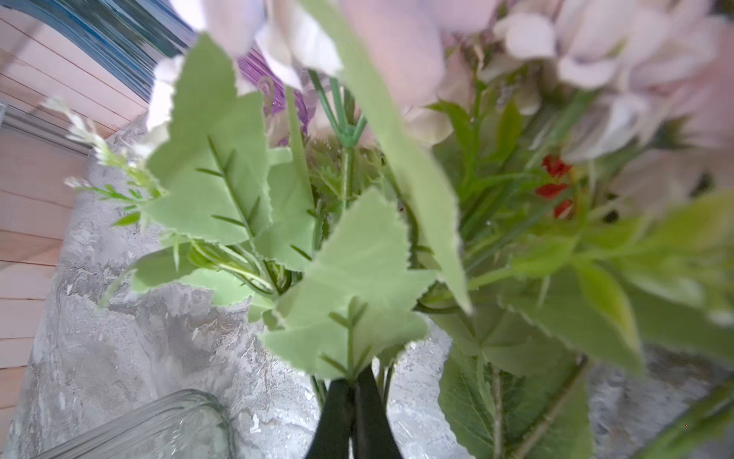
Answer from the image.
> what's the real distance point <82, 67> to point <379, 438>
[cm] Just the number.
72.5
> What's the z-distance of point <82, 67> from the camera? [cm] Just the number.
47.1
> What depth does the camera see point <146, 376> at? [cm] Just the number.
31.0
